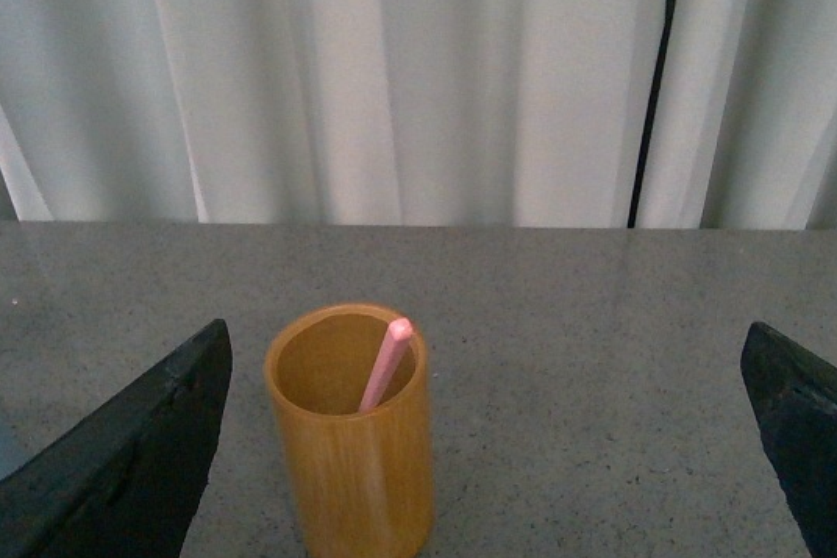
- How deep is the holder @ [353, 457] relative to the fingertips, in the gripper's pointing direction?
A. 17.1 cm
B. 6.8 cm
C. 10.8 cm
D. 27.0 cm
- C
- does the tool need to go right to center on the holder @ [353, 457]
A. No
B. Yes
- A
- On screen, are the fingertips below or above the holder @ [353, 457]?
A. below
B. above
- B
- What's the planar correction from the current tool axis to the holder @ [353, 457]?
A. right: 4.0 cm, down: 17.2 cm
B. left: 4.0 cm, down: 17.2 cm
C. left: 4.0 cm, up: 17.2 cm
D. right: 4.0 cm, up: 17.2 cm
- B
